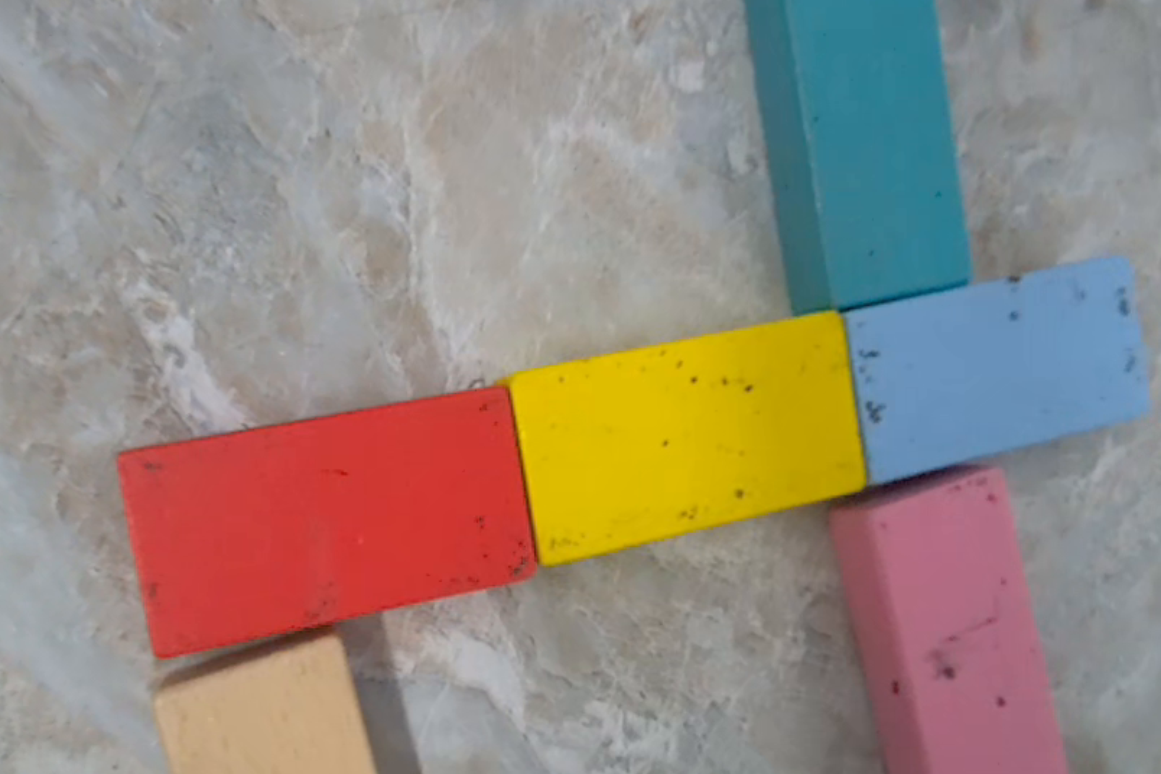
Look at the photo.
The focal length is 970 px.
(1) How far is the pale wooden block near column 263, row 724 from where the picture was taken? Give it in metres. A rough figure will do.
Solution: It's 0.15 metres away.
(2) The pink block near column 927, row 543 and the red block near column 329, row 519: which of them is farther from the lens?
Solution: The pink block.
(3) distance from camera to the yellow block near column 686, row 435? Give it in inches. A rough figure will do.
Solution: Around 6 inches.
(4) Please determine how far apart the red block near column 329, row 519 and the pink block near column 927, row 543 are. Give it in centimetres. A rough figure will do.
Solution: They're about 11 centimetres apart.
